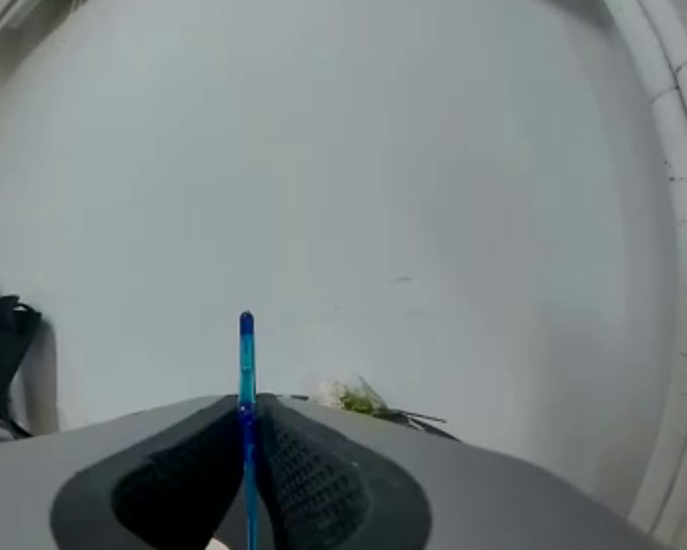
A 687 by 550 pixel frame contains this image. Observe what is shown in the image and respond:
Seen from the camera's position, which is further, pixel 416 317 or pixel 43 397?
pixel 43 397

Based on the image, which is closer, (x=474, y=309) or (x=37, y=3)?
(x=474, y=309)

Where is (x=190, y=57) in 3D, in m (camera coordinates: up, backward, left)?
(0.788, -0.835, 0.505)

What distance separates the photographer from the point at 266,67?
786 millimetres

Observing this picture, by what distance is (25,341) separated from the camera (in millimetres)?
936

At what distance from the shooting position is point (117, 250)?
0.91 m

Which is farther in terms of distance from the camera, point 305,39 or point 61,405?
point 61,405

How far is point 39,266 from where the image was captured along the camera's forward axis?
3.365ft

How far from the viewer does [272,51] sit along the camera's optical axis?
78.0 centimetres

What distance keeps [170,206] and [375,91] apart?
716 millimetres

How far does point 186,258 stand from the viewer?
854 millimetres

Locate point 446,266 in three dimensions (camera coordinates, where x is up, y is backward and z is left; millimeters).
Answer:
(17, -733, -239)

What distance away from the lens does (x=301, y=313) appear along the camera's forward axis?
31.25 inches

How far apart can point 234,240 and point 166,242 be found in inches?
10.50

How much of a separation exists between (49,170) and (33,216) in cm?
27.9

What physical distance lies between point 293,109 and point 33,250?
4.947ft

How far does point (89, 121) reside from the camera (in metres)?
0.94
